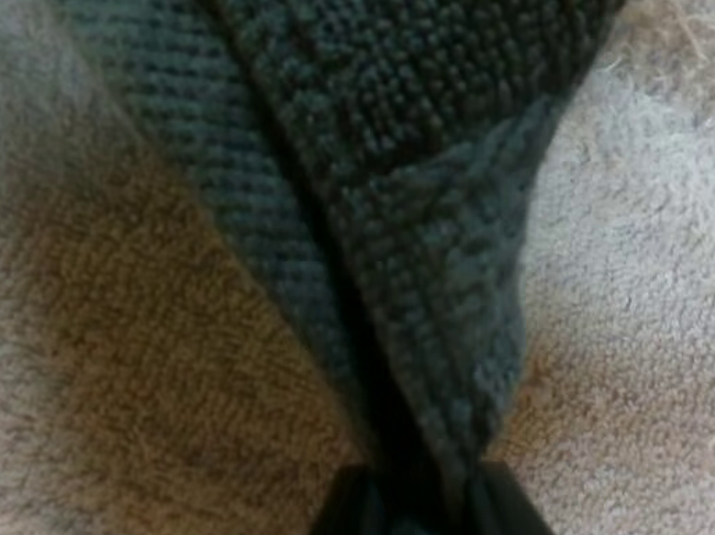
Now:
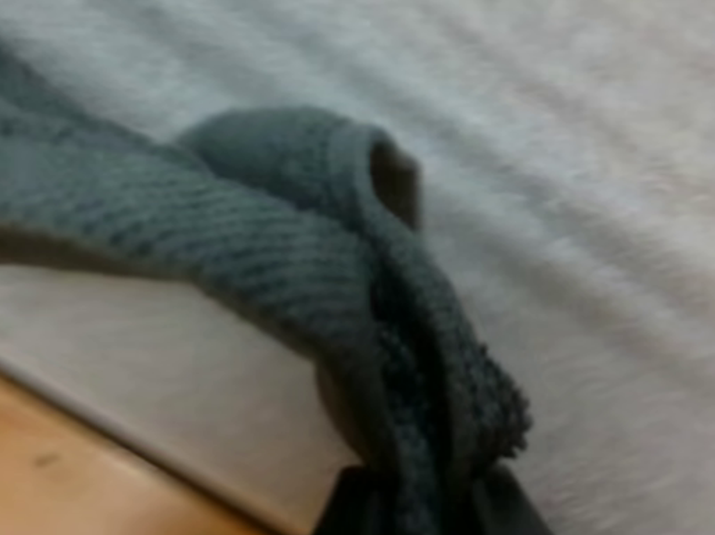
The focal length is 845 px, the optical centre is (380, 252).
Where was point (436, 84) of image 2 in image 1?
out of view
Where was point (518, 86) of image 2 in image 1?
out of view
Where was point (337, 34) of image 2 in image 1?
out of view
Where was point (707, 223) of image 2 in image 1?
out of view
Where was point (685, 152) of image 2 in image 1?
out of view
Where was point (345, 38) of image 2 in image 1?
out of view
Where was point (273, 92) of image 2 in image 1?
out of view
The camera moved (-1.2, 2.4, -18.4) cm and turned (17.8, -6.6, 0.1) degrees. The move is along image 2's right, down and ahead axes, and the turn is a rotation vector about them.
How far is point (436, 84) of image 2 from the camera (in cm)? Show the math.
Match in image 1: out of view, so can't triangulate
Estimated depth ≈ 35.8 cm
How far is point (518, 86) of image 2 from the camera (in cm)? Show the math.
Match in image 1: out of view, so can't triangulate
Estimated depth ≈ 36.2 cm
